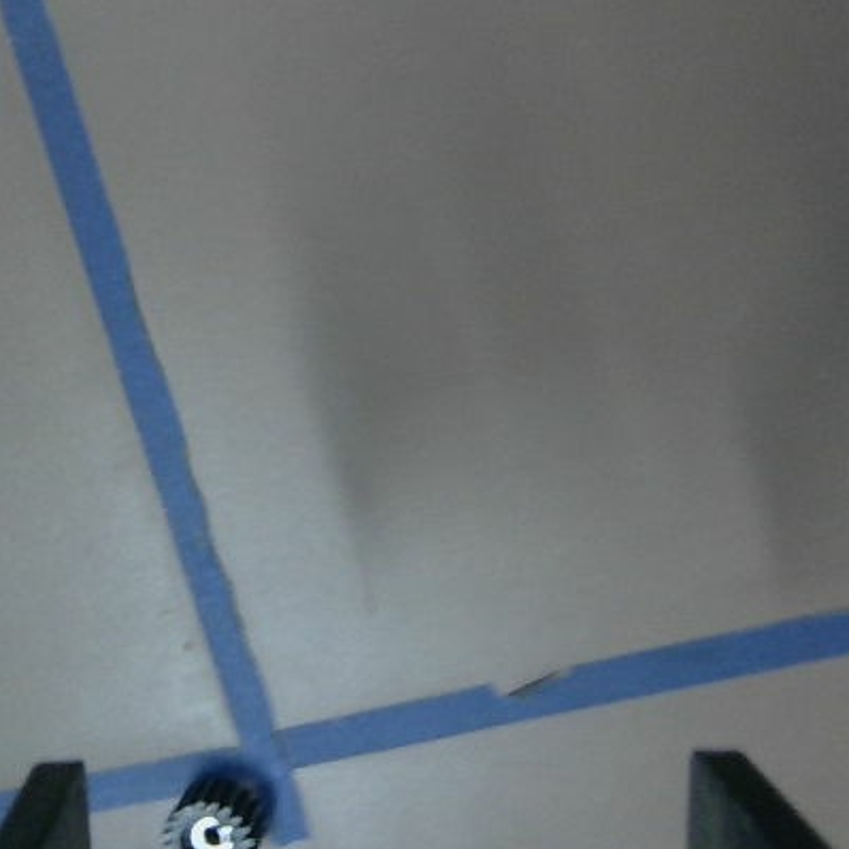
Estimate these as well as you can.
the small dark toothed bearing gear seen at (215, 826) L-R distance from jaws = 33 mm to the left
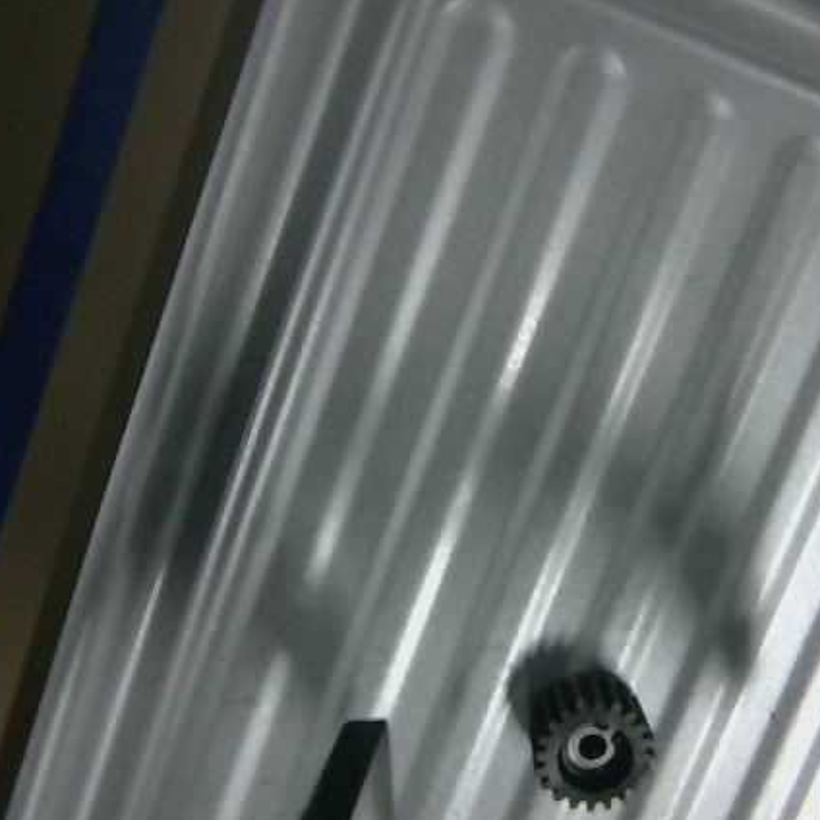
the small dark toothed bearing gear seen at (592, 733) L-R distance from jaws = 2 mm to the left
